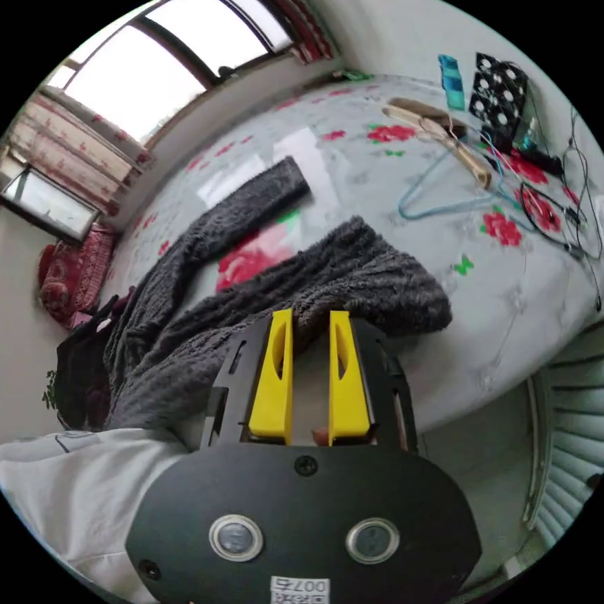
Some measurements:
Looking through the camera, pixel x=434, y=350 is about 23.1 cm away.
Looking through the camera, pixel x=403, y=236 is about 31.5 cm away.
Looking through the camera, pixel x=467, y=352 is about 20.9 cm away.
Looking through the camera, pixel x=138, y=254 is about 90.2 cm away.
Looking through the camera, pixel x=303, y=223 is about 42.0 cm away.
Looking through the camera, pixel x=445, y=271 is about 26.3 cm away.
